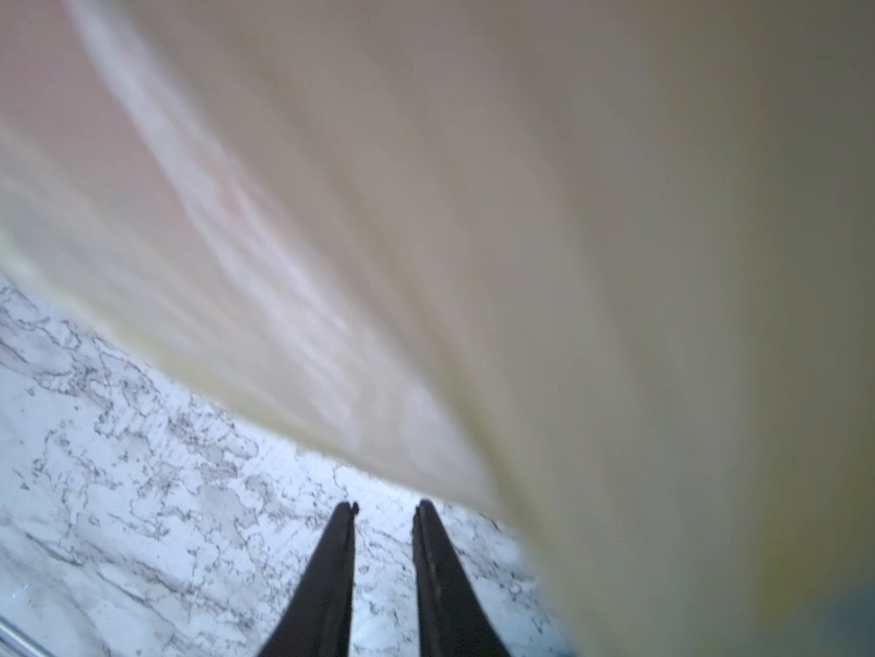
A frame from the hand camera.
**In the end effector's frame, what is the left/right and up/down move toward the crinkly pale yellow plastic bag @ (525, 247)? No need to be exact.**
right 2 in / up 2 in

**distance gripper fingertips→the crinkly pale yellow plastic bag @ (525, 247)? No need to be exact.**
3 in

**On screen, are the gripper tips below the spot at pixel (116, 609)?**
no

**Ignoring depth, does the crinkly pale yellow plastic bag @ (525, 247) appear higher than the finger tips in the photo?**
yes

